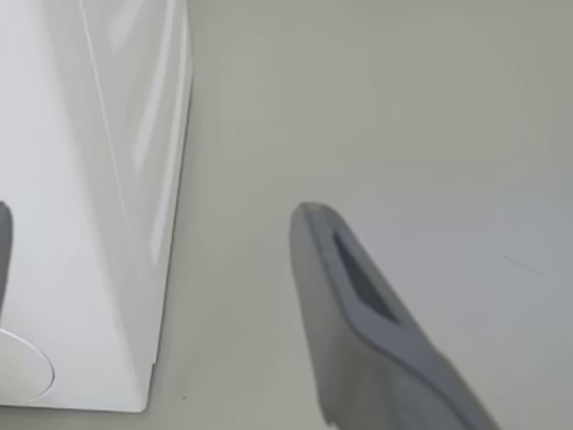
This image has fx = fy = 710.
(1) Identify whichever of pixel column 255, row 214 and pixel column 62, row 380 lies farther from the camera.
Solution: pixel column 255, row 214
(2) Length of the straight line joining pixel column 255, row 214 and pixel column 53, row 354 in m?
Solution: 0.238 metres
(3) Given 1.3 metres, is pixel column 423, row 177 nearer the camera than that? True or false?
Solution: true
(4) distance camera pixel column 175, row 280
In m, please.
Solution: 0.547 metres
